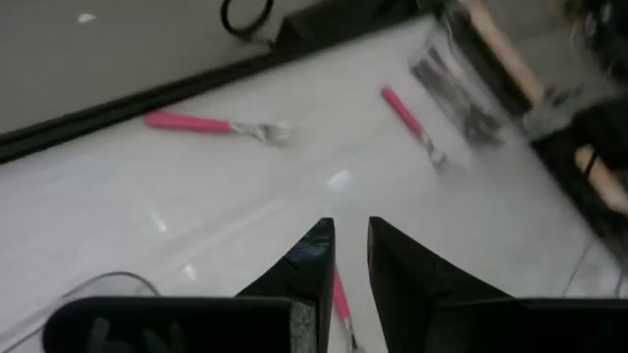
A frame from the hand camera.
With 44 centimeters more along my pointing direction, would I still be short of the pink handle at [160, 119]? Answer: No.
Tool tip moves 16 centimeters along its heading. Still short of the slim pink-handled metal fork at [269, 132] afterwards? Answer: Yes.
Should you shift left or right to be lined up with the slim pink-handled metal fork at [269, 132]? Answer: Left.
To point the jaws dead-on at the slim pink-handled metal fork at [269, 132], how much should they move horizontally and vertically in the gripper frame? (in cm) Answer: 7.4 centimeters left, 3.1 centimeters down.
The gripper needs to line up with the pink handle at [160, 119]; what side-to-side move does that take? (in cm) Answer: 19.4 centimeters left.
